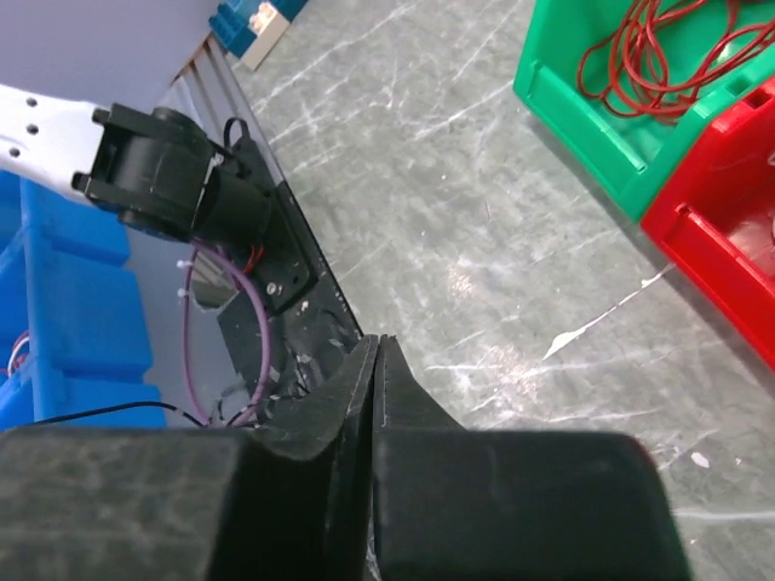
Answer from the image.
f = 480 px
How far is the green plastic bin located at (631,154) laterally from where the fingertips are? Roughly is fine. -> right: 12 cm
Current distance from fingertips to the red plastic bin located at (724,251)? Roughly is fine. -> ~16 cm
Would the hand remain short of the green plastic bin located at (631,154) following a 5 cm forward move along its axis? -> yes
